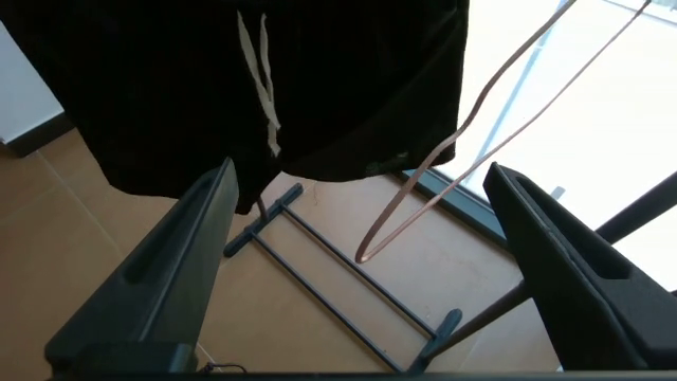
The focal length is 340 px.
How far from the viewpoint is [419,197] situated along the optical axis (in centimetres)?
133.8

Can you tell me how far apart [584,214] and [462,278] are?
52.2 cm

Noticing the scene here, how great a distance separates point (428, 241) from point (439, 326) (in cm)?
29.2

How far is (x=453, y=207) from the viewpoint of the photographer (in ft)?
4.240

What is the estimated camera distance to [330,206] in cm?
133.1

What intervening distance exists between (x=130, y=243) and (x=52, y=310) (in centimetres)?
32.1

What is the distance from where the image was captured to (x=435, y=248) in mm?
1229

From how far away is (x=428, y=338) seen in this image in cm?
107.7

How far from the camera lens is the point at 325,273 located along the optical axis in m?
1.202

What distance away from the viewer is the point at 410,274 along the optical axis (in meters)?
1.187

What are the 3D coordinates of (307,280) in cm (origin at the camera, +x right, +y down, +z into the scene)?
(-10.1, 31.2, 118.8)

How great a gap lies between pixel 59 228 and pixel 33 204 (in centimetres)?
19.1

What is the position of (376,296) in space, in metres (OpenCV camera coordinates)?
(0.134, 0.357, 1.154)

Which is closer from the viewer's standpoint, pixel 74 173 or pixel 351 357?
pixel 351 357

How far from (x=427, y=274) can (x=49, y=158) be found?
66.82 inches

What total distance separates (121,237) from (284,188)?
647 mm

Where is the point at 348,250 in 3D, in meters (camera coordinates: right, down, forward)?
(0.044, 0.214, 1.241)

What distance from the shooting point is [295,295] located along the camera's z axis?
116.4cm

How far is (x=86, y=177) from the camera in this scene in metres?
1.452
